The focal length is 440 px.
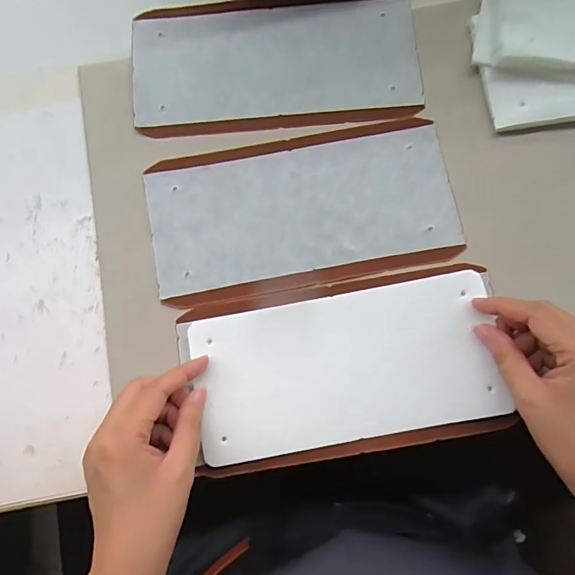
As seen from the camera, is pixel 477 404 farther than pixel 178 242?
No

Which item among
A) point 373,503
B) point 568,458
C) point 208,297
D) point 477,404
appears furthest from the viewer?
point 373,503

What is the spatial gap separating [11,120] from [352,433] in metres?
0.396

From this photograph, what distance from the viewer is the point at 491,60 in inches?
14.50

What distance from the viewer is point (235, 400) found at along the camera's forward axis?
0.337 meters

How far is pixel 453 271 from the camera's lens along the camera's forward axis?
1.155ft

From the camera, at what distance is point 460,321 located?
1.109 ft

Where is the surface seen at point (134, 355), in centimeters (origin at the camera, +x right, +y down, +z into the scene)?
(-12.0, 5.3, 34.4)

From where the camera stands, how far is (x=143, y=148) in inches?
14.93

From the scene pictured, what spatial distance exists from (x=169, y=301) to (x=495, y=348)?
250 millimetres

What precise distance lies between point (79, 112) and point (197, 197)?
13.6 cm

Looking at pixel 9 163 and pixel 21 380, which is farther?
pixel 9 163

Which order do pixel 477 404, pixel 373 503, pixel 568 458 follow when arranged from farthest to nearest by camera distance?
pixel 373 503 > pixel 477 404 > pixel 568 458

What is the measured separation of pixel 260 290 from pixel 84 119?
219 mm

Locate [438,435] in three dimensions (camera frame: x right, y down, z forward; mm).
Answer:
(113, 112, 329)

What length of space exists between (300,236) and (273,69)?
15.6 centimetres

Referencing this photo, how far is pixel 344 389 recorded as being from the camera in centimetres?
34.1

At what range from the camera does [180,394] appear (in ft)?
1.071

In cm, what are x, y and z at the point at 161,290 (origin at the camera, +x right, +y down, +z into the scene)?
(-10.2, 0.2, 35.4)

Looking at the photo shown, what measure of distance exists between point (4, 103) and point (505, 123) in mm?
441

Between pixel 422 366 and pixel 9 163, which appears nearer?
pixel 422 366

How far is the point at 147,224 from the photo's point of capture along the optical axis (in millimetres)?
366

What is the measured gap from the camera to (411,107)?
15.06 inches
